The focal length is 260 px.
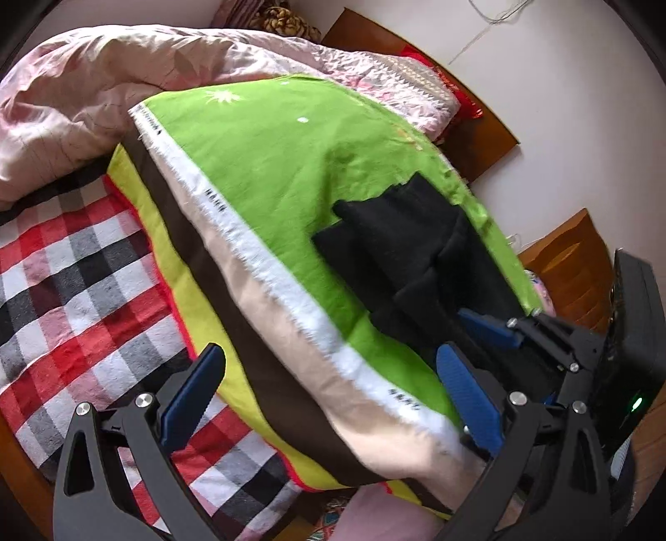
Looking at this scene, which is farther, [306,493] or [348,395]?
[306,493]

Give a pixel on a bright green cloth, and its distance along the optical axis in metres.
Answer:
(291, 167), 0.195 metres

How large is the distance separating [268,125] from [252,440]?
0.323 meters

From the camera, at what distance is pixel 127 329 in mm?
202

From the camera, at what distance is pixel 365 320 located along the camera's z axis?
169mm

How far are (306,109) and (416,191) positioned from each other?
0.155 m

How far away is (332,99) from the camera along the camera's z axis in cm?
28.5

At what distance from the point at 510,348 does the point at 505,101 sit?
1673 millimetres

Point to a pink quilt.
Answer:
(104, 92)

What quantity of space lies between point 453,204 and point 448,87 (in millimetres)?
1354

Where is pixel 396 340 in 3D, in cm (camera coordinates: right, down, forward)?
(4.4, 4.5, 17.0)

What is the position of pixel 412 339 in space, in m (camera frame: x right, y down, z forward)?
(0.053, 0.043, 0.161)

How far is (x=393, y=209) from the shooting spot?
0.200 m

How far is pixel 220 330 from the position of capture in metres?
0.202

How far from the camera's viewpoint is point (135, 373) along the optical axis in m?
0.188

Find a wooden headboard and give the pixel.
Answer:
(478, 147)

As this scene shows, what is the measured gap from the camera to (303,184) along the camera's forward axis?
192mm

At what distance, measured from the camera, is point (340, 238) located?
17.4cm

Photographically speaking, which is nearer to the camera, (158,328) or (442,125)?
(158,328)

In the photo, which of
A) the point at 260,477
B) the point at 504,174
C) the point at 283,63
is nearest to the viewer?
the point at 260,477
